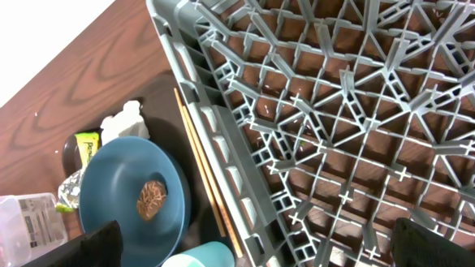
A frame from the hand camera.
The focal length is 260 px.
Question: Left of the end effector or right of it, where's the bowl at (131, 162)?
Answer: Left for the bowl.

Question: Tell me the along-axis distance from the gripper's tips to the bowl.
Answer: Around 31.1 cm forward.

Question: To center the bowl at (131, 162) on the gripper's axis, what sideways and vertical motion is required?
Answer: It's 21.2 cm left and 13.8 cm down in the gripper's frame.

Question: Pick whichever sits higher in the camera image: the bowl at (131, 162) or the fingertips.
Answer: In the camera image, the bowl at (131, 162) appears higher than the fingertips.

